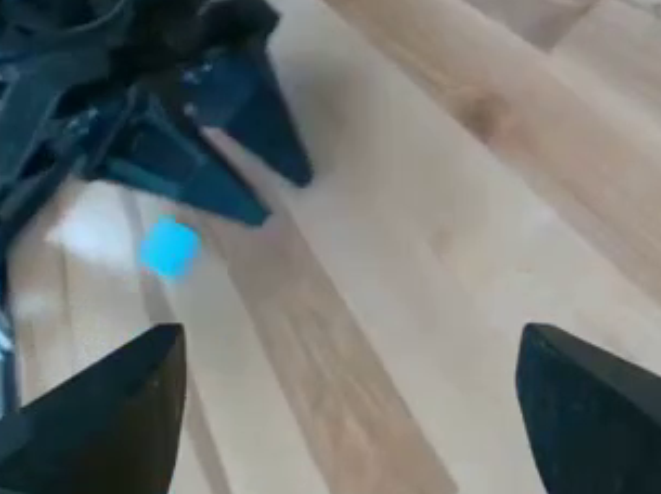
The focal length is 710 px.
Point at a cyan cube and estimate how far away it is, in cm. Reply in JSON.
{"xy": [165, 248], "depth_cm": 41.3}
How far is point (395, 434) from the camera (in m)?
0.261
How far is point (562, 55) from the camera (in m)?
0.284
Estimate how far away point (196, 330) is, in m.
0.373
